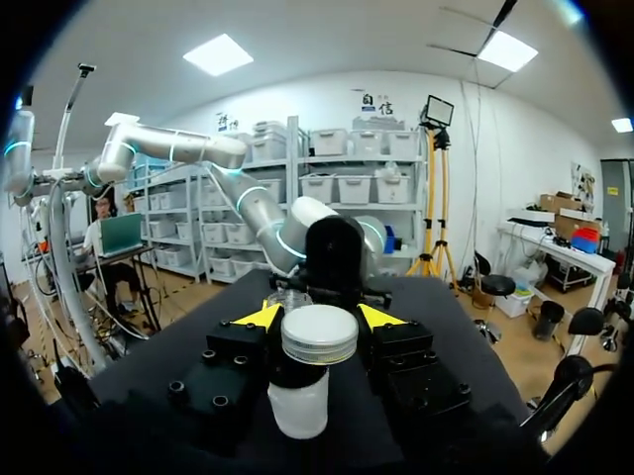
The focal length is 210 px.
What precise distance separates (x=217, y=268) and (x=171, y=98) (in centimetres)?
267.4

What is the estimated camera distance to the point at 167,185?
2.550 meters

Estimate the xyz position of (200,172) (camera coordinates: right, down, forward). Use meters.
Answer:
(-1.398, -0.701, 2.048)

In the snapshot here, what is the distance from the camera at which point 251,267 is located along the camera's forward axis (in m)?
1.964

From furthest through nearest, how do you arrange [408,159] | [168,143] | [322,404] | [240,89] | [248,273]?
[240,89], [408,159], [248,273], [168,143], [322,404]

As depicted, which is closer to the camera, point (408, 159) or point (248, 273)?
point (248, 273)

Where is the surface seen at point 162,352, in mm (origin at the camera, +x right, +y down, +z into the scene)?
(-308, 232, 265)

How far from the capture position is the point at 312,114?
7.006 feet

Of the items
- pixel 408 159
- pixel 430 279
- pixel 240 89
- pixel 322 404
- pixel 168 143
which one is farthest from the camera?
pixel 240 89

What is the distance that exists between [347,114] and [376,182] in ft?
3.243

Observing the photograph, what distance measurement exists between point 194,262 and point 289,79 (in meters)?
2.548

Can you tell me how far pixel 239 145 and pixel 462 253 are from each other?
2.428 m

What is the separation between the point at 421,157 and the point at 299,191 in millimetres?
1126

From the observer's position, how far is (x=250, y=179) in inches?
21.99

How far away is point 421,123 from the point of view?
1320mm

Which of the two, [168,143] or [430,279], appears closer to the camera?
[168,143]

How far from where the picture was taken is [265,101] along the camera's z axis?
2.208 metres

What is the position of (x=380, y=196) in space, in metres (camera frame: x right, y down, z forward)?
(0.486, -0.303, 1.651)

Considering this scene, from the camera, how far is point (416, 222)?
6.434 feet

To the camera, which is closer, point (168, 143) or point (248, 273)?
point (168, 143)

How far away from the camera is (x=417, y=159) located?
1.528m

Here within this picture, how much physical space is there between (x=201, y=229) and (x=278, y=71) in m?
2.067

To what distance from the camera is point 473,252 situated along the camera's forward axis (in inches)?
78.11
